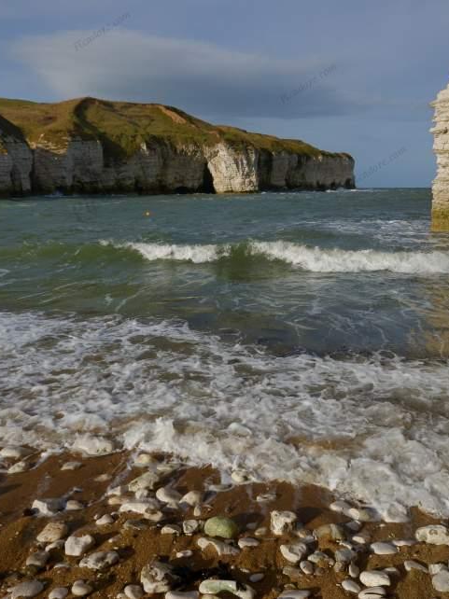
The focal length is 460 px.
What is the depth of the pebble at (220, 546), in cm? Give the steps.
Edges: (196, 541), (237, 553)
Physical size ≈ 31.9 cm
Size in pixels = √((237 − 196)² + (553 − 541)²) = 43 px
Distance from the camera = focal length × physical size / size in pixels = 460 × 31.9 / 43 = 341.3 cm
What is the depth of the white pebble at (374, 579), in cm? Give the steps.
Edges: (359, 579), (390, 578)
Physical size ≈ 20.3 cm
Size in pixels = √((390 − 359)² + (579 − 578)²) = 31 px
Distance from the camera = focal length × physical size / size in pixels = 460 × 20.3 / 31 = 301.2 cm
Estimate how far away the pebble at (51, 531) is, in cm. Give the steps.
Edges: (39, 532), (67, 532)
Physical size ≈ 21.5 cm
Size in pixels = 67 − 39 = 28 px
Distance from the camera = focal length × physical size / size in pixels = 460 × 21.5 / 28 = 353.2 cm
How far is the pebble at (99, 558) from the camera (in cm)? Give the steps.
Edges: (79, 566), (119, 553)
Physical size ≈ 29.0 cm
Size in pixels = √((119 − 79)² + (566 − 553)²) = 42 px
Distance from the camera = focal length × physical size / size in pixels = 460 × 29.0 / 42 = 317.6 cm
